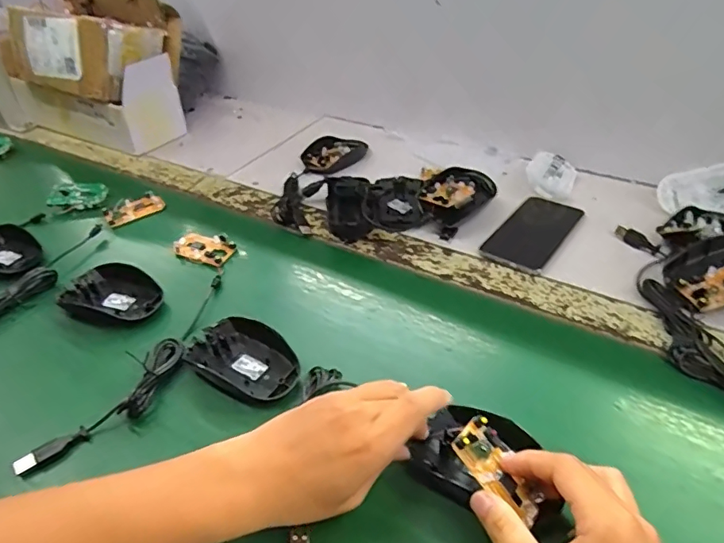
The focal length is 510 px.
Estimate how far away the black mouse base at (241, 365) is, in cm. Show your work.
Edges: (202, 329), (295, 385)
Physical size ≈ 9.2 cm
Apparent size = √((295 − 202)² + (385 − 329)²) = 109 px
Distance from the camera = focal length × physical size / apparent size = 510 × 9.2 / 109 = 43.0 cm
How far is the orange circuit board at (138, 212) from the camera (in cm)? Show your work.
Edges: (104, 220), (162, 199)
Physical size ≈ 7.5 cm
Apparent size = √((162 − 104)² + (220 − 199)²) = 62 px
Distance from the camera = focal length × physical size / apparent size = 510 × 7.5 / 62 = 61.7 cm
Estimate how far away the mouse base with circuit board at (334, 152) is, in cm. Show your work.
Edges: (303, 151), (362, 158)
Physical size ≈ 8.2 cm
Apparent size = √((362 − 303)² + (158 − 151)²) = 59 px
Distance from the camera = focal length × physical size / apparent size = 510 × 8.2 / 59 = 70.9 cm
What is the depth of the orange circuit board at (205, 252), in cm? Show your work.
Edges: (174, 242), (232, 256)
Physical size ≈ 6.4 cm
Apparent size = √((232 − 174)² + (256 − 242)²) = 60 px
Distance from the camera = focal length × physical size / apparent size = 510 × 6.4 / 60 = 54.4 cm
